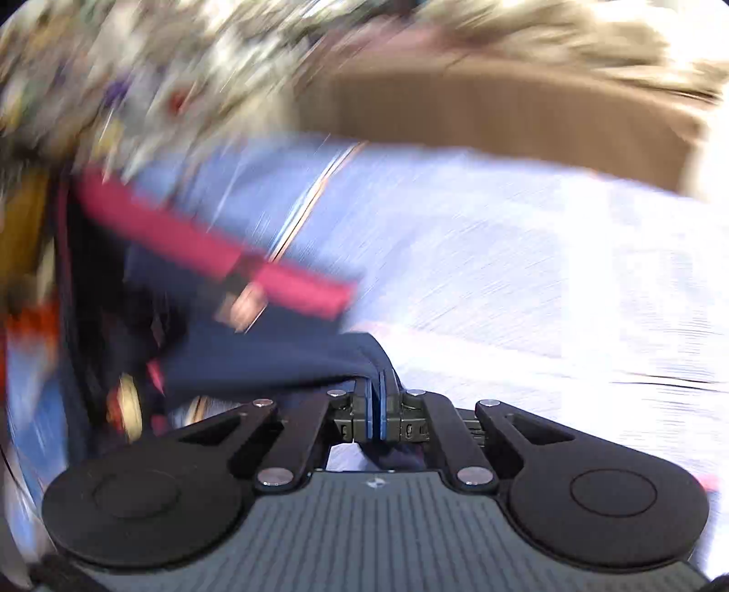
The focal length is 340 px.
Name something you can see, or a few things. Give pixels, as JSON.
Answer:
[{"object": "pink band", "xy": [291, 283]}]

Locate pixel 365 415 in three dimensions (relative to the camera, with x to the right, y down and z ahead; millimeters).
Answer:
(-1, 35, 96)

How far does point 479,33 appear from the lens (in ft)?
2.56

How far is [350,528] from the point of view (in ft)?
0.15

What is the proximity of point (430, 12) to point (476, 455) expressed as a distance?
1191 mm

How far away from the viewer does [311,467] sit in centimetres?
6.2

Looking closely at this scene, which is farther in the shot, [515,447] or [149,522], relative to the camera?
[515,447]

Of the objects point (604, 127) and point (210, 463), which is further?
point (604, 127)

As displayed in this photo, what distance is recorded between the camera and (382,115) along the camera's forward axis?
43.76 inches

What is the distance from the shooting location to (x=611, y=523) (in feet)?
0.12

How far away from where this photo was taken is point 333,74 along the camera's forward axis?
1.08 metres

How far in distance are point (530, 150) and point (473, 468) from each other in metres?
1.14

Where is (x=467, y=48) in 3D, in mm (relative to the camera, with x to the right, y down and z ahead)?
(309, -776, 833)

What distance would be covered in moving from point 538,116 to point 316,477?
1.12 meters

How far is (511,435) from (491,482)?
1.8 cm

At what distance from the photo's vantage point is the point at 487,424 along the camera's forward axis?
7.8cm

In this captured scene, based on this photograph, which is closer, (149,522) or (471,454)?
(149,522)

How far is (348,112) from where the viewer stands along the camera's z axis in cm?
116.1
